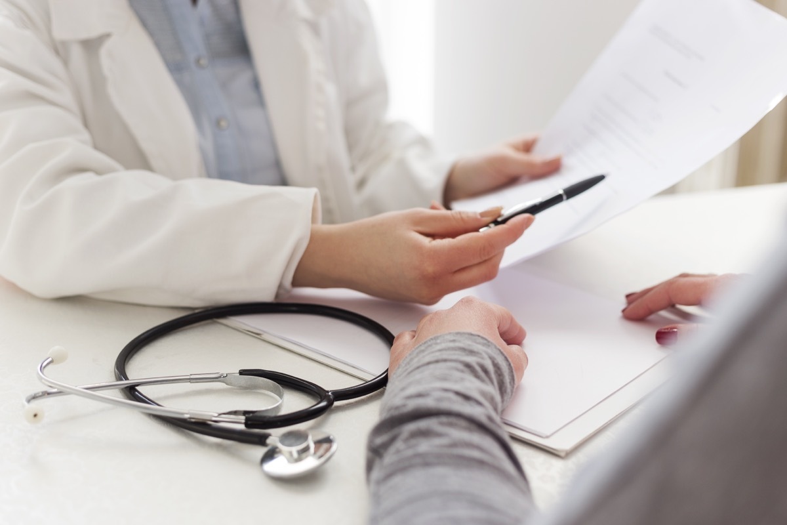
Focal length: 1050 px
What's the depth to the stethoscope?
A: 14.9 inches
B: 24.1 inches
B
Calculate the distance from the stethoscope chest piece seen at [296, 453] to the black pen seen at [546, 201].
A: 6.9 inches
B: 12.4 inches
B
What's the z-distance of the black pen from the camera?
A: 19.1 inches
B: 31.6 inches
B
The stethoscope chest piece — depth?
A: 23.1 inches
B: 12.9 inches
A
